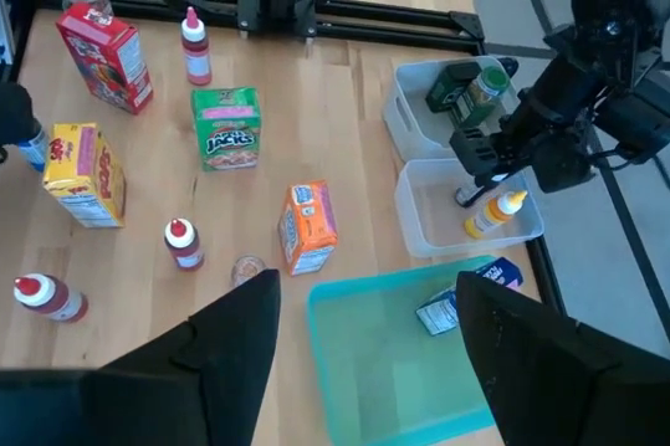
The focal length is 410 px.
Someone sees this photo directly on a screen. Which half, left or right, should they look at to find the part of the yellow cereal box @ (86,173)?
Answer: left
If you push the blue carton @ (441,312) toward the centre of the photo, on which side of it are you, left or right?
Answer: right
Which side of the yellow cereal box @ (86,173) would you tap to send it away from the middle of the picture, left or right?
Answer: right
